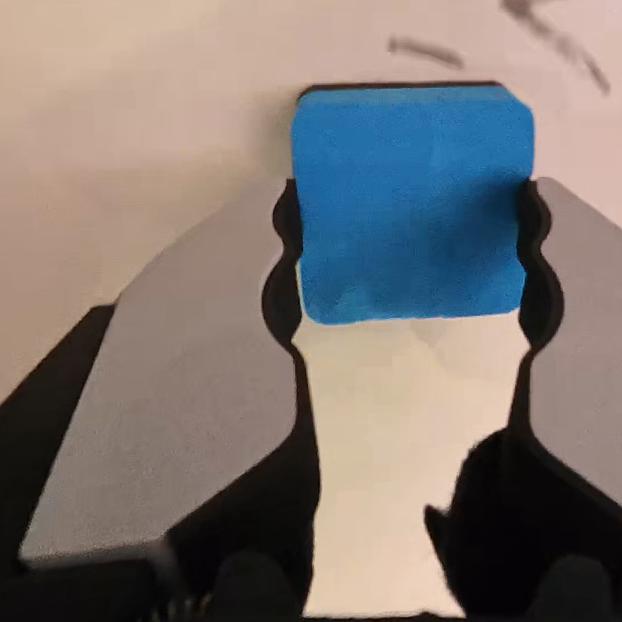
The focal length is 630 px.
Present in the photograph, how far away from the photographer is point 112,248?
0.17 metres

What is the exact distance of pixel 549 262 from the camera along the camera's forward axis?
97mm

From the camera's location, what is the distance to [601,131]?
13.9 cm

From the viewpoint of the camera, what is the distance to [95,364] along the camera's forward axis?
0.292 feet

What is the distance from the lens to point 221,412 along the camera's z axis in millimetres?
80

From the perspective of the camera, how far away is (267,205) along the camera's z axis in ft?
0.38
